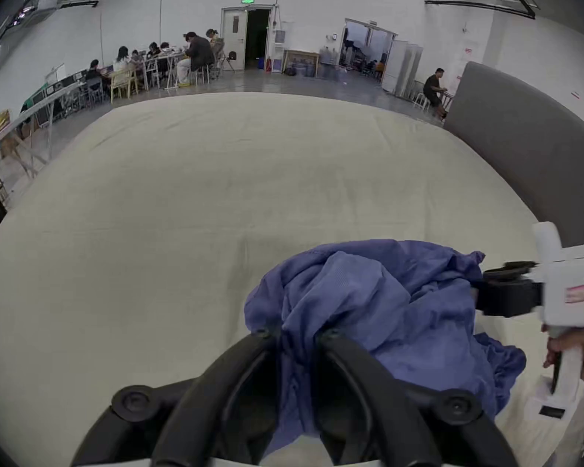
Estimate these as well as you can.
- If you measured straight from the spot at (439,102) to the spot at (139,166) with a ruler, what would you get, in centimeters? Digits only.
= 619.0
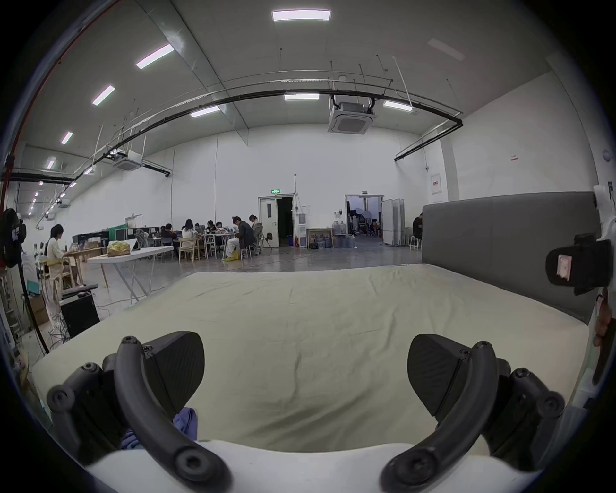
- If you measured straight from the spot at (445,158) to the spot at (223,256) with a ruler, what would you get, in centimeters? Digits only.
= 937.6
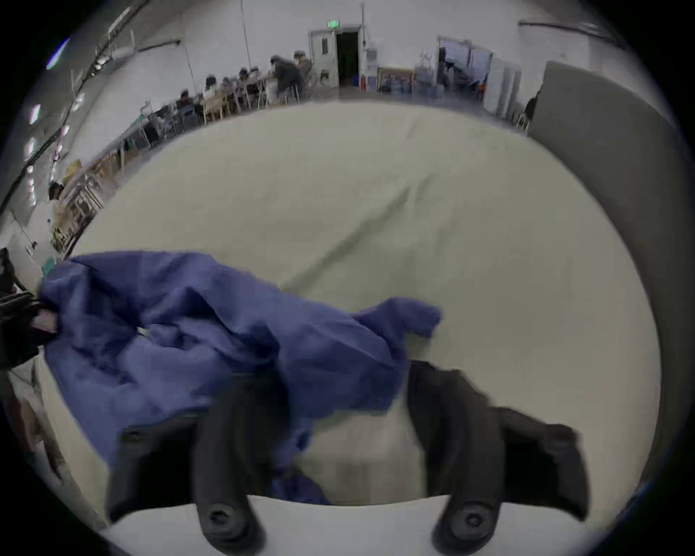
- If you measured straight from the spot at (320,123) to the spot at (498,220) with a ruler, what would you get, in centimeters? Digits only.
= 46.9
